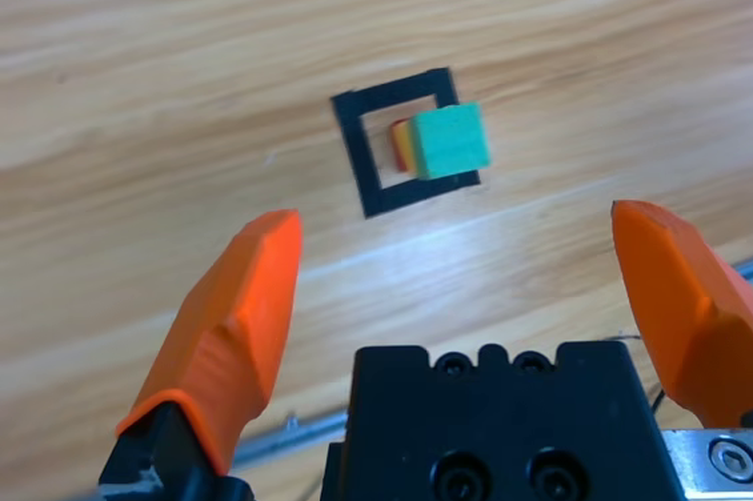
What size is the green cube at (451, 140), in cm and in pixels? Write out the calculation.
True span: about 4.5 cm
Endpoints: (413, 148), (484, 134)
Span in pixels = sqrt((484 - 413)^2 + (148 - 134)^2) = 72 px
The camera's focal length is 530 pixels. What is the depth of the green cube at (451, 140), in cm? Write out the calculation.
Distance from the camera = focal length * true span / span in pixels = 530 * 4.5 / 72 = 33.1 cm
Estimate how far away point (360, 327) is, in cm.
43.0
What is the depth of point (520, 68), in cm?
44.9
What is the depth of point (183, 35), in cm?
40.5
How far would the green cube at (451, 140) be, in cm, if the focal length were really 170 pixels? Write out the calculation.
Distance from the camera = focal length * true span / span in pixels = 170 * 4.5 / 72 = 10.6 cm
